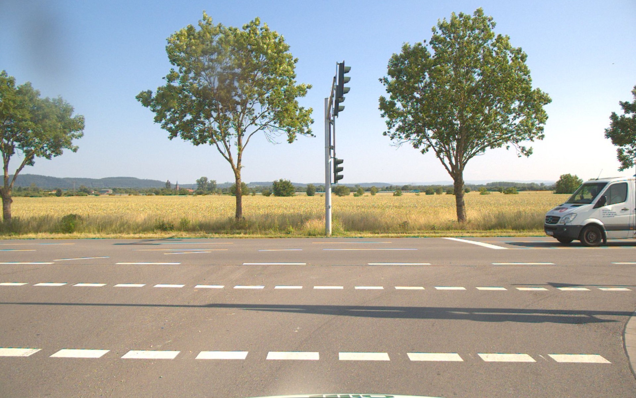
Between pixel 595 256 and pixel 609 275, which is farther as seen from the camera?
pixel 595 256

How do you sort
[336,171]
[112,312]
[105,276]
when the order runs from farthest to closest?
[336,171], [105,276], [112,312]

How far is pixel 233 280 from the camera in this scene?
1002 cm

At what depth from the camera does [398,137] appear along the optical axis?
107ft

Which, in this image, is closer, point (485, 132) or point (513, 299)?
point (513, 299)

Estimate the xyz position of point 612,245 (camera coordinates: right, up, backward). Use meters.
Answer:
(9.78, -1.59, -18.10)

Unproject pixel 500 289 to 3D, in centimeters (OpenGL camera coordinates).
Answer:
(301, -151, -910)

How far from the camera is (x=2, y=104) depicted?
30914mm

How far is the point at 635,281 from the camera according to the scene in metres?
9.88

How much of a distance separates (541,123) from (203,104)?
70.5 ft

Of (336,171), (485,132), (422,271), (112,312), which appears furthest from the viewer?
(485,132)

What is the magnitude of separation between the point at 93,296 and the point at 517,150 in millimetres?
30088

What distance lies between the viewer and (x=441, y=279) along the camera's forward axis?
10123 mm

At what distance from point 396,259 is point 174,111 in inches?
854

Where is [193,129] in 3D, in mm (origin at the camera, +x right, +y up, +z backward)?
(-8785, 4276, -36245)

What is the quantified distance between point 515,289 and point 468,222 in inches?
996

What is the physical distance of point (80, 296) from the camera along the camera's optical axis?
815 cm

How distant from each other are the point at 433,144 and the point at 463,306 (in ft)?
89.3

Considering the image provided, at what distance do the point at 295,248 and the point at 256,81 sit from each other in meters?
21.6

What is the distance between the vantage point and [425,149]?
38274 millimetres

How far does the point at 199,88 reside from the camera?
33.8m

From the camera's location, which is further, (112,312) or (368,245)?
(368,245)

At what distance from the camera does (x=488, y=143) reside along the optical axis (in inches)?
1293
